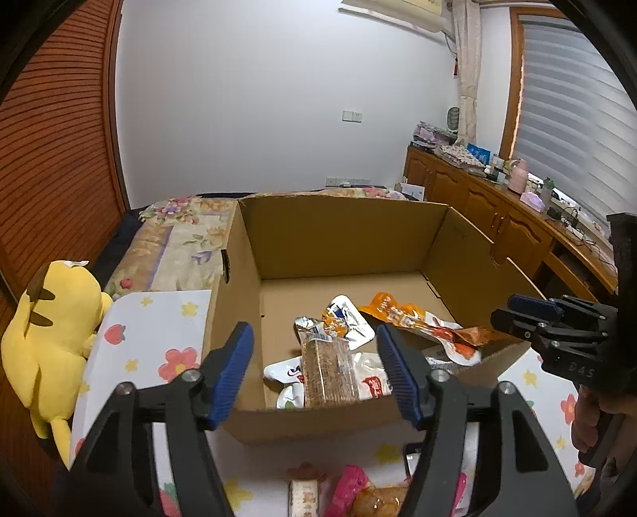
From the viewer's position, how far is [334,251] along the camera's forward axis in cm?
33.7

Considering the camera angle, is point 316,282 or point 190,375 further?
point 316,282

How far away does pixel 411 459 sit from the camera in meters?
0.158

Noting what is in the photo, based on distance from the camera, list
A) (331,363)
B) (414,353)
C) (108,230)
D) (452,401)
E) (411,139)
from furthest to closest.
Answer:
(411,139), (108,230), (331,363), (414,353), (452,401)

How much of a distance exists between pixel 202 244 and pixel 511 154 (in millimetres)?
2144

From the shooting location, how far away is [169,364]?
220mm

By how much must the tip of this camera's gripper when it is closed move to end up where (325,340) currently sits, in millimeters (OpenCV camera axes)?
(10, 42, 106)

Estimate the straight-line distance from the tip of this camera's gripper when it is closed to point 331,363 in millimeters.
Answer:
103

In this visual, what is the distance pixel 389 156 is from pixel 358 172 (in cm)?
34.7

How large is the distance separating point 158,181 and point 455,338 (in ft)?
7.222

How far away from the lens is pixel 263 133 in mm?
1678

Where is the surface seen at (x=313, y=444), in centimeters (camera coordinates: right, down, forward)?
(-0.3, 16.2, 17.5)

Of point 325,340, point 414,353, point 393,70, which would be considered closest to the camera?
point 414,353

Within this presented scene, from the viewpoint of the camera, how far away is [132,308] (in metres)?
0.269

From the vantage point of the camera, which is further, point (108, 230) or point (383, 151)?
point (383, 151)

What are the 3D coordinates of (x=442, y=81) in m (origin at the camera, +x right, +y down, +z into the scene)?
(1.192, -1.712, 1.584)

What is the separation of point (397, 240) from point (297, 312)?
0.581 ft

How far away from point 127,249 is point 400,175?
226.0cm

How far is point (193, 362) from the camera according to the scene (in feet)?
0.752

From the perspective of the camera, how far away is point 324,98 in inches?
62.93

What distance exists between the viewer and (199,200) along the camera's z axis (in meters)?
1.129

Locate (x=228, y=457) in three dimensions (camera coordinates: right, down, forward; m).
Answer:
(-0.077, 0.170, 0.154)

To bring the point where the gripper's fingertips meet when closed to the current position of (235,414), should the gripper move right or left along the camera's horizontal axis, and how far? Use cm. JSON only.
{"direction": "left", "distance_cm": 3.8}

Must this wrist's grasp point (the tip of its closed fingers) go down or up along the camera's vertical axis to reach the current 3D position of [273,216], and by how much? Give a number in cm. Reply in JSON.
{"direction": "up", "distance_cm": 9.2}

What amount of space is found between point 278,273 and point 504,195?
145.0 centimetres

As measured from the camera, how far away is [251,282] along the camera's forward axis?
0.274 meters

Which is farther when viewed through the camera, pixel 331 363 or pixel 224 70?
pixel 224 70
